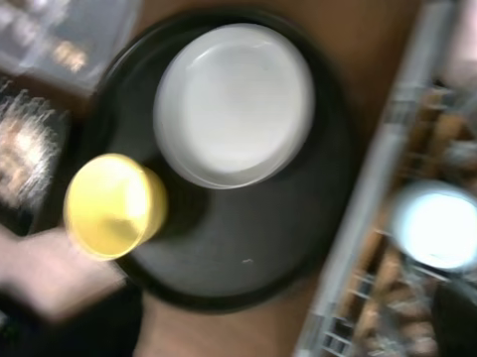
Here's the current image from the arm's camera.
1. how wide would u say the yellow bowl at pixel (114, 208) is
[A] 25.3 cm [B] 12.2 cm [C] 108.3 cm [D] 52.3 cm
B
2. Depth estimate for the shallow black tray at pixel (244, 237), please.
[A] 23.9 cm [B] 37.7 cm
B
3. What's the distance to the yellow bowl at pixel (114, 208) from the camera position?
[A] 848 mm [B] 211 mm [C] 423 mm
C
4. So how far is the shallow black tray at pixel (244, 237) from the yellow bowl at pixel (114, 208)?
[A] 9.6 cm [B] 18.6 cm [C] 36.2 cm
B
